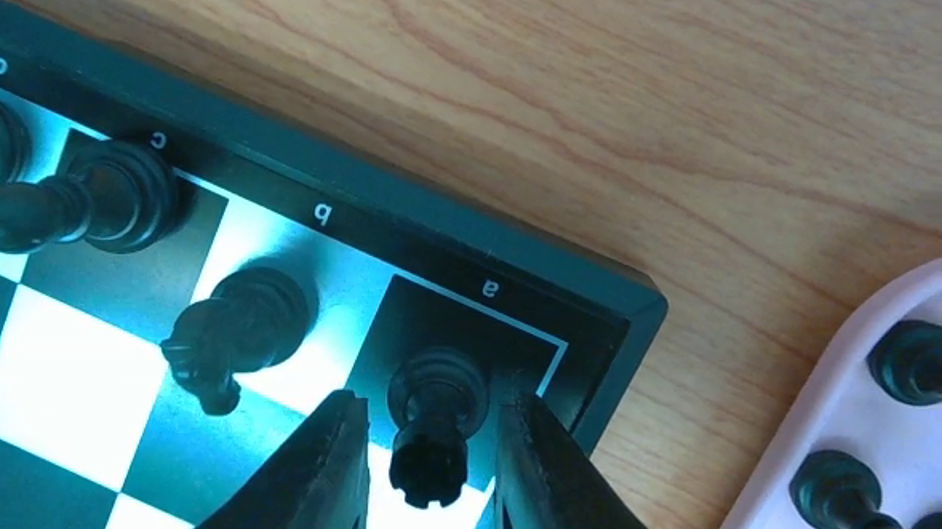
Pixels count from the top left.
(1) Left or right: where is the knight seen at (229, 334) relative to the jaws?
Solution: left
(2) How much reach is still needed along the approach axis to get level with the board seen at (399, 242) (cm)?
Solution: about 2.3 centimetres
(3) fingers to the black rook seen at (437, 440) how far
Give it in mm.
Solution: about 10 millimetres
